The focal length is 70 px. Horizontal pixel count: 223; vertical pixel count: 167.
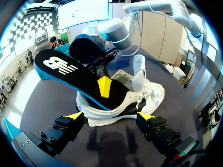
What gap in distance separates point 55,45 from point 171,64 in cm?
404.8

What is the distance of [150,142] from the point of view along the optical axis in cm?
13.9

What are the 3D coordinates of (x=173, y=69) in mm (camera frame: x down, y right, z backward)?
(-483, 1946, -1644)

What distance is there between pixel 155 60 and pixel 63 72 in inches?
26.39

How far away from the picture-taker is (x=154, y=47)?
5.923ft

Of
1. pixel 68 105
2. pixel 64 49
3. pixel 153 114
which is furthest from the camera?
pixel 64 49

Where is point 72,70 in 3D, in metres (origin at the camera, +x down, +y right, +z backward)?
(-0.023, -0.060, -0.104)

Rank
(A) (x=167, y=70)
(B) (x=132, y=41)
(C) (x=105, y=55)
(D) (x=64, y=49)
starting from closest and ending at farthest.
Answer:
(C) (x=105, y=55)
(A) (x=167, y=70)
(D) (x=64, y=49)
(B) (x=132, y=41)

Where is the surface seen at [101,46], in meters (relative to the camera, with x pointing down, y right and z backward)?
(-0.110, -0.027, -0.184)

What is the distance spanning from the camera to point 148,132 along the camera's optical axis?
0.065m

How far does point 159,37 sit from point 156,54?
2.062 ft

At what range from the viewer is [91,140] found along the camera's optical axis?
0.512ft

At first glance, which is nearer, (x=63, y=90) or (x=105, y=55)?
(x=105, y=55)

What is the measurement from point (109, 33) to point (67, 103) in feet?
0.993

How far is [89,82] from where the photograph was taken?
0.406 feet

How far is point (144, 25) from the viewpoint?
54.07 inches

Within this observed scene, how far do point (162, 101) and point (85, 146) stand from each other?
309mm

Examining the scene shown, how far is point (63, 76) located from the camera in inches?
3.29

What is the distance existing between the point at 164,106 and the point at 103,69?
0.857 ft

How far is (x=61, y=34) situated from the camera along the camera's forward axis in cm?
280.2

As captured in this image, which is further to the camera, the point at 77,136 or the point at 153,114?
the point at 153,114

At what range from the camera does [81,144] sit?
0.473 feet

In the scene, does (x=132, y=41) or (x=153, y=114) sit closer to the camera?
(x=153, y=114)
